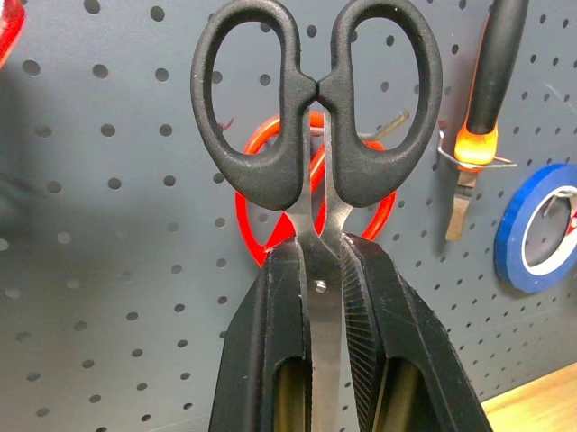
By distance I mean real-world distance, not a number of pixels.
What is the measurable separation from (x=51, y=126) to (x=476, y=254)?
301 millimetres

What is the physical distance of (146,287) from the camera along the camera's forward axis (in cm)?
19.6

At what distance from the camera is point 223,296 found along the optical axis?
0.709ft

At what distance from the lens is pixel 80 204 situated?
0.559 feet

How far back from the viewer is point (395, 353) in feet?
0.198

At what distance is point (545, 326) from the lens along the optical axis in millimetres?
375

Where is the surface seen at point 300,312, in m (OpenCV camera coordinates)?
(0.002, 0.018, 0.068)

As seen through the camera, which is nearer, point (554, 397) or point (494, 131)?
point (494, 131)

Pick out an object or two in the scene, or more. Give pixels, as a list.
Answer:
- black-handled scissors (315,135)

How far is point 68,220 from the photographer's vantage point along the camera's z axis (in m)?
0.171

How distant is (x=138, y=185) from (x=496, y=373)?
0.386 m

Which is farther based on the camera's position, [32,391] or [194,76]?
[32,391]

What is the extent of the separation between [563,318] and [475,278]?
0.175 m

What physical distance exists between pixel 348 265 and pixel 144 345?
168 millimetres

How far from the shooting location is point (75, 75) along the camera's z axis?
154 millimetres

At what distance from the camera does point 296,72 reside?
8.7cm

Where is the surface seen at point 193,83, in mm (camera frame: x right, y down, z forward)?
(-24, -34, 89)

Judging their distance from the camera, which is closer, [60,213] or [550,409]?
[60,213]
